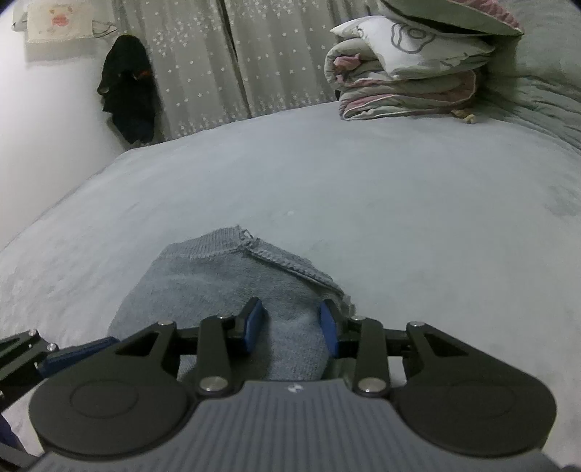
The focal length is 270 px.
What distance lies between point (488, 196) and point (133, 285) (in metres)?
0.41

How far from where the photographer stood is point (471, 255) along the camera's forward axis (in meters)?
0.19

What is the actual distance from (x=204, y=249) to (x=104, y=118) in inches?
100.68

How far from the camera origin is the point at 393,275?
19.3 cm

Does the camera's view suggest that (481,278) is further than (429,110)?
No

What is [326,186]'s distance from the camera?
13.99 inches

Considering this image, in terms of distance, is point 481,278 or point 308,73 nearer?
point 481,278

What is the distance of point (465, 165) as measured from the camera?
32.6 cm

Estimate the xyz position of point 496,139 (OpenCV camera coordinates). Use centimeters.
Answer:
(39.0, -19.2, 38.5)

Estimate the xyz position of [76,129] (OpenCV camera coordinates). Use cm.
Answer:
(-174.0, -89.1, 151.6)

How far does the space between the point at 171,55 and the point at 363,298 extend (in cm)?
263.4

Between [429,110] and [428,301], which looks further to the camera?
[429,110]

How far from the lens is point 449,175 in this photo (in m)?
0.31

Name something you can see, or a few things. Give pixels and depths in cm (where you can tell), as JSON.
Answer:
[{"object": "folded quilt", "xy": [406, 79]}, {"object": "dark garment", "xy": [126, 90], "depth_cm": 175.1}, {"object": "grey folded sweater", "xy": [225, 286], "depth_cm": 14.3}, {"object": "pale grey bed", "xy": [363, 188], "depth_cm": 32.5}]

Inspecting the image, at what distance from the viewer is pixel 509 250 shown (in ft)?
0.58

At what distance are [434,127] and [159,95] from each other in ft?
8.03

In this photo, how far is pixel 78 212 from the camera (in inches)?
25.41

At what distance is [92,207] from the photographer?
0.63 metres
